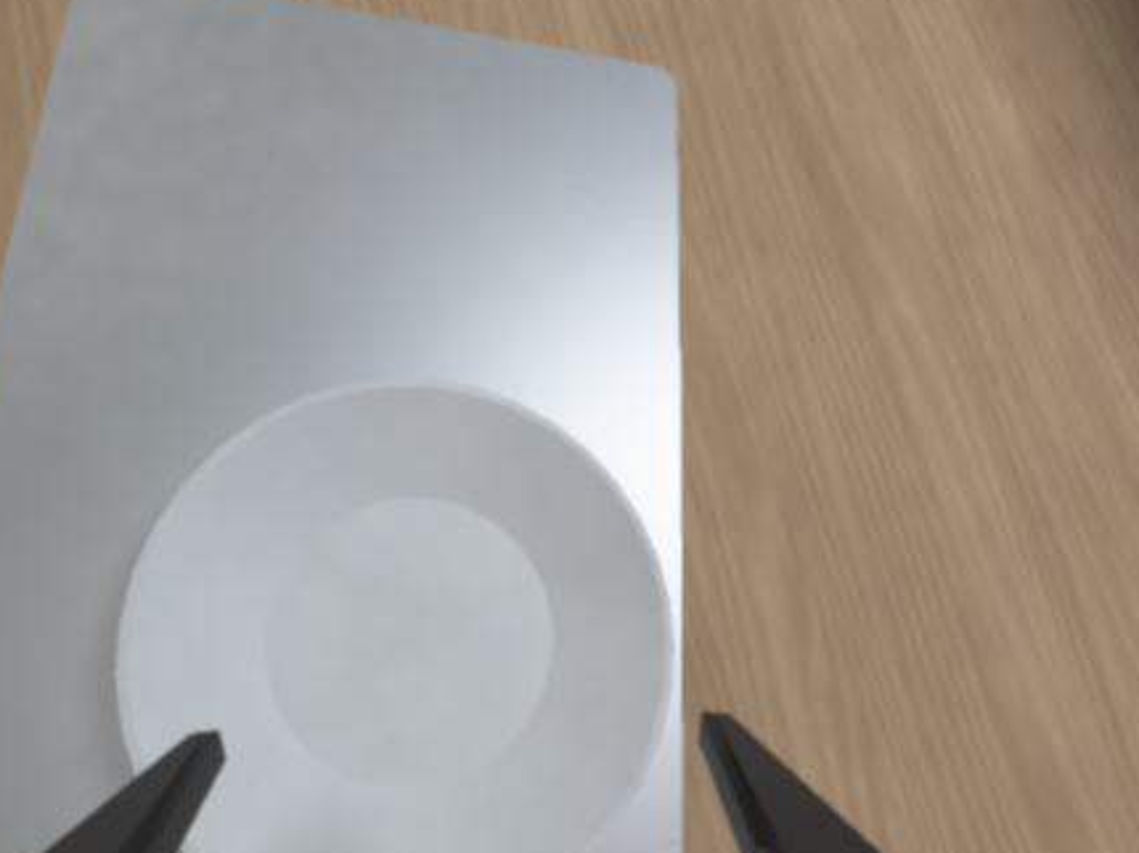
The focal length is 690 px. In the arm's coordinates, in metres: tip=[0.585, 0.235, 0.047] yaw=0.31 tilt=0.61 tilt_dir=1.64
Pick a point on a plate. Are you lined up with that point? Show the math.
Plate: pixel (401, 658)
Going straight down, the gripper lands at: (432, 691)
Error right in the picture: about -0.011 m
Error up in the picture: about 0.011 m
Picture right, in the arm's axes = (cos(yaw), sin(yaw)) = (cos(0.31), sin(0.31)) = (0.952, 0.305)
Picture up, in the arm's axes = (-sin(yaw), cos(yaw)) = (-0.305, 0.952)
Move = error right * picture right + error up * picture up = -0.011 * (0.952, 0.305) + 0.011 * (-0.305, 0.952) = (-0.014, 0.007) m
Goal = tip + move = (0.585, 0.235) + (-0.014, 0.007) = (0.571, 0.242) m
Length of the move = sqrt((-0.014)^2 + 0.007^2) = 0.016 m
Lined up (within 0.02 m)? 0.016 < 0.02, so yes
